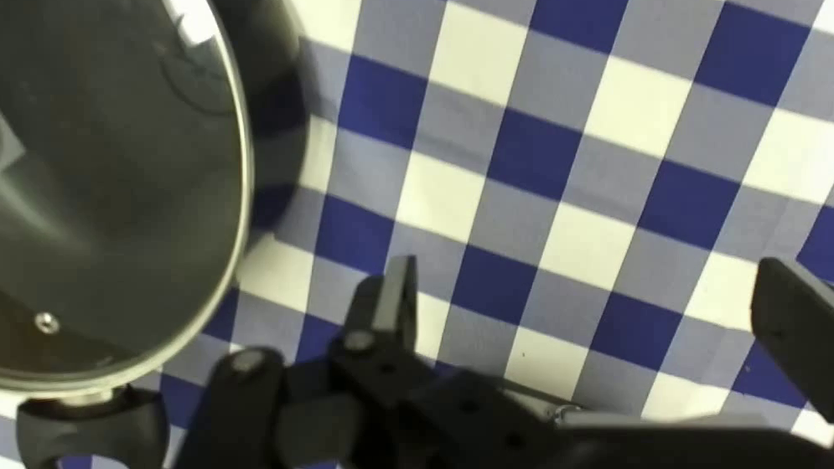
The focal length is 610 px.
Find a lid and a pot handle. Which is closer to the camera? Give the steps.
Lid: pixel (91, 177), depth ≈ 36.7 cm
Pot handle: pixel (114, 429), depth ≈ 29.7 cm
Comparison: 29.7 < 36.7
Closer: pot handle
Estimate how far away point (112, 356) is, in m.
0.295
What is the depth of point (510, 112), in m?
0.325
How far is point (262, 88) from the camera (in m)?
0.279
